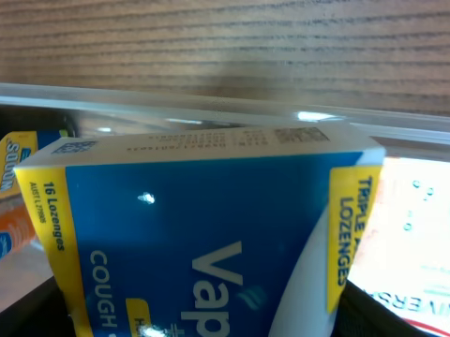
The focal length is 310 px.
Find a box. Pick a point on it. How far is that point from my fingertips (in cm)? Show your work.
Where the fingertips would meet: at (196, 278), depth: about 9.5 cm
Box: at (198, 242), depth: about 6.4 cm
Forward = object depth - fingertip depth = 6.4 - 9.5 = -3.1 cm
Right of the fingertips: about 0.0 cm
Down from the fingertips: about -1.9 cm
Total distance = sqrt(forward^2 + right^2 + down^2) = sqrt((-3.1)^2 + 0.0^2 + (-1.9)^2) = 3.6 cm
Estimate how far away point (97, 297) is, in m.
0.07
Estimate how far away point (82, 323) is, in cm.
7.4
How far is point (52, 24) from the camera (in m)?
0.19
